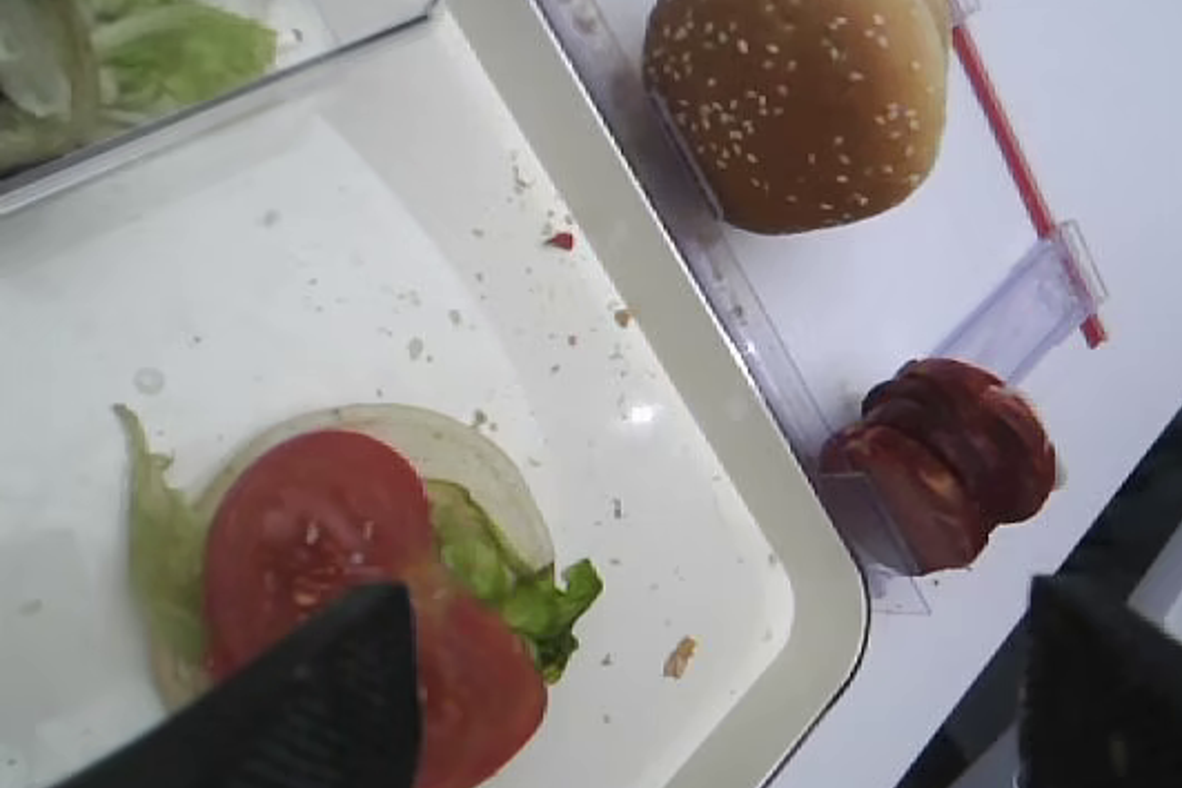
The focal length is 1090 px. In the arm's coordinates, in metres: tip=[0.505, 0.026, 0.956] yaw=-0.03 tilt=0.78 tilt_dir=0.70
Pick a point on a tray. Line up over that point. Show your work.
Tray: pixel (335, 250)
Where the gripper would land: (275, 595)
Offset right in the picture ≈ 0.010 m
Offset up in the picture ≈ 0.083 m
Picture right, in the arm's axes = (cos(yaw), sin(yaw)) = (cos(-0.03), sin(-0.03)) = (1.000, -0.030)
Picture up, in the arm's axes = (-sin(yaw), cos(yaw)) = (0.030, 1.000)
Move = offset right × picture right + offset up × picture up = 0.010 × (1.000, -0.030) + 0.083 × (0.030, 1.000) = (0.012, 0.083) m
Goal = tip + move = (0.505, 0.026) + (0.012, 0.083) = (0.517, 0.109) m
Distance to move = √(0.012² + 0.083²) = 0.084 m
Lined up before the move (within 0.02 m)? 0.084 ≥ 0.02, so no
